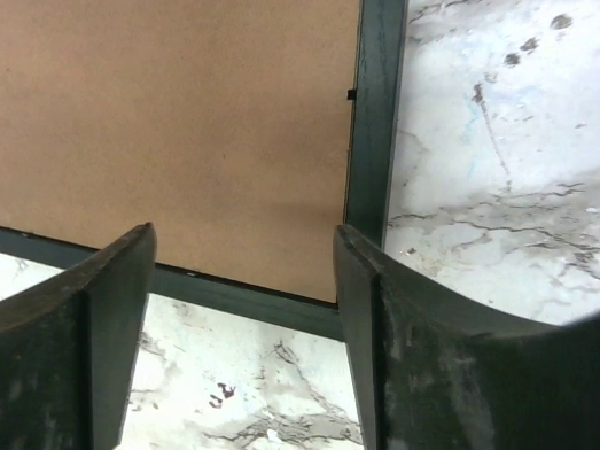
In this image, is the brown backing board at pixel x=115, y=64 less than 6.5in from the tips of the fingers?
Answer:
yes
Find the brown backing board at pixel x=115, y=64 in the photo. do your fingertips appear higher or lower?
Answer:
lower
